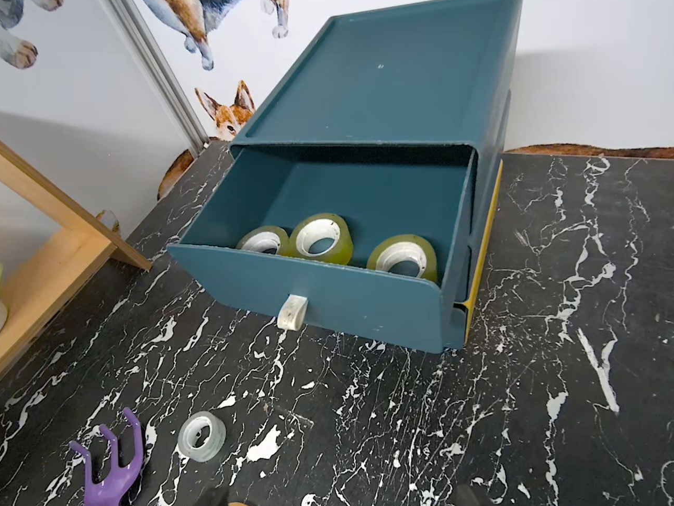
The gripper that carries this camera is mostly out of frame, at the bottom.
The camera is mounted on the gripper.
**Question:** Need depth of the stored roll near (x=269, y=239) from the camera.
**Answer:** 29.2 cm

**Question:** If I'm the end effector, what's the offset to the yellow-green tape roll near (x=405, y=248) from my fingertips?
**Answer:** right 4.1 cm, up 1.1 cm and forward 17.3 cm

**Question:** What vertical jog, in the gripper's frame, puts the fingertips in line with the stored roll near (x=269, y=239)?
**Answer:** up 0.2 cm

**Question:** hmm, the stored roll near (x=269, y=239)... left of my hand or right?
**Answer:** left

